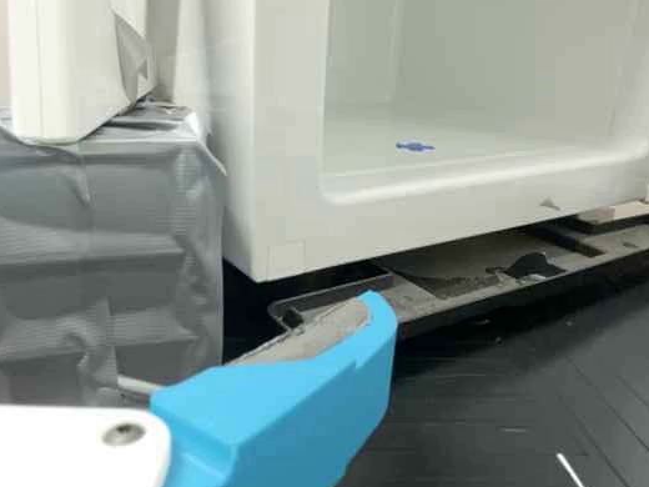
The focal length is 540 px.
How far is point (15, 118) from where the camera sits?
163 mm

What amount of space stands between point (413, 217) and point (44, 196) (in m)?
0.172

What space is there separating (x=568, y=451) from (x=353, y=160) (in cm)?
18.4

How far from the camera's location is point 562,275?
295 mm

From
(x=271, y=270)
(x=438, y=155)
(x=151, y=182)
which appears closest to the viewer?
(x=151, y=182)

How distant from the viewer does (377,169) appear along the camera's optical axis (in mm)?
303

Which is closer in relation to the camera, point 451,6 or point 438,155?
point 438,155

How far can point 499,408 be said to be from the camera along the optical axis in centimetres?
23.0

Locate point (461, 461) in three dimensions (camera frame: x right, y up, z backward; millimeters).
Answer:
(49, -79, -203)

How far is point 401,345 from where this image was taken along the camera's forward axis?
0.881 ft

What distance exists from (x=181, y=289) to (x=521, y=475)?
5.43 inches

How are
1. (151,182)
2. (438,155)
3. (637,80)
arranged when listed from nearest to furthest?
(151,182) → (438,155) → (637,80)

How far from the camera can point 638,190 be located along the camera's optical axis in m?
0.393

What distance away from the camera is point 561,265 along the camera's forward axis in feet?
1.048

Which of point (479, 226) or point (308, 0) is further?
point (479, 226)

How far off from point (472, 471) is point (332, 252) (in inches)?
4.21

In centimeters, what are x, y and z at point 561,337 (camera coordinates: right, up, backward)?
(11.9, -4.8, -28.4)

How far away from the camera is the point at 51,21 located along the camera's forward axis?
16.0 centimetres

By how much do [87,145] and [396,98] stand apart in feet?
1.476

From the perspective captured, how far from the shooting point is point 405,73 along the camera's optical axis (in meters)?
0.563

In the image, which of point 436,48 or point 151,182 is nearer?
point 151,182

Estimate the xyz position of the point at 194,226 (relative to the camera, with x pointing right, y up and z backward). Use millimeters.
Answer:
(-46, 6, -191)
